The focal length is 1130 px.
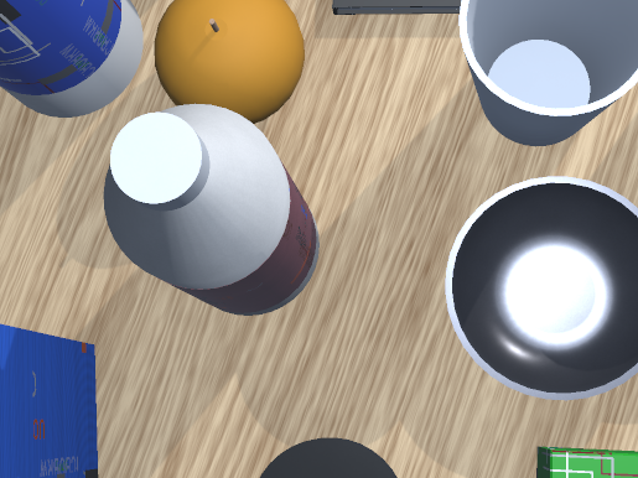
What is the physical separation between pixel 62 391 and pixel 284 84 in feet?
0.55

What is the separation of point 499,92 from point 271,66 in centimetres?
10.9

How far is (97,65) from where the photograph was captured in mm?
517

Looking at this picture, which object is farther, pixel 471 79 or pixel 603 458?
pixel 471 79

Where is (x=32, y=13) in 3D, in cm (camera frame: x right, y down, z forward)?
(-11.3, -8.9, 44.2)

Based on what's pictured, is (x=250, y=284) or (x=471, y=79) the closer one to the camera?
(x=250, y=284)

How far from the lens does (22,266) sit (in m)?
0.55

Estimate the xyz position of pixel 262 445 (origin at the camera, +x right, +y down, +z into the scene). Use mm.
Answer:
(-26, 96, 525)

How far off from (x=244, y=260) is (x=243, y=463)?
153mm

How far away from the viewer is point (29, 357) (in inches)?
17.71

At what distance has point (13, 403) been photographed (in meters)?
0.43

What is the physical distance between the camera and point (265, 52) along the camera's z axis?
0.49 m

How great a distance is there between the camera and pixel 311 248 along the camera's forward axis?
50.6cm

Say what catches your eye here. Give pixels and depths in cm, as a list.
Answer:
- cup (556, 31): 52.6 cm
- bowl (560, 287): 51.8 cm
- bottle (209, 209): 38.2 cm

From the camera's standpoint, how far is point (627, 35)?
0.47m

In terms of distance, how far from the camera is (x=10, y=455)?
0.42 meters

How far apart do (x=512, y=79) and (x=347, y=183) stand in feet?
0.30
